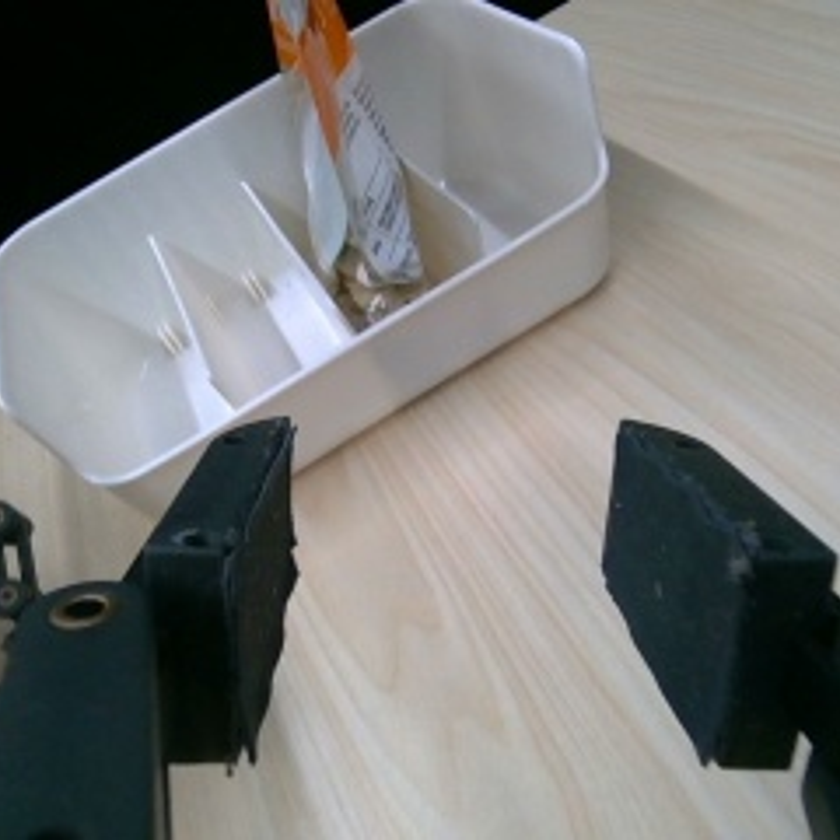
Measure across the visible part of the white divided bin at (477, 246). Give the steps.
Real size ≈ 23.1 cm
Edges: (26, 427), (593, 93)
Size in the image = √((593 − 26)² + (427 − 93)²) = 658 px
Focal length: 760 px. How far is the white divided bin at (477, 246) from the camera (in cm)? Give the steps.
Depth = focal length × real size / size in the image = 760 × 23.1 / 658 = 26.7 cm
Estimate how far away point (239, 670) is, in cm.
7.4
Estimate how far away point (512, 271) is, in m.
0.28
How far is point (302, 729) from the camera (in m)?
0.24
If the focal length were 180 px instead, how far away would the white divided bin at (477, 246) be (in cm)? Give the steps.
Depth = focal length × real size / size in the image = 180 × 23.1 / 658 = 6.3 cm
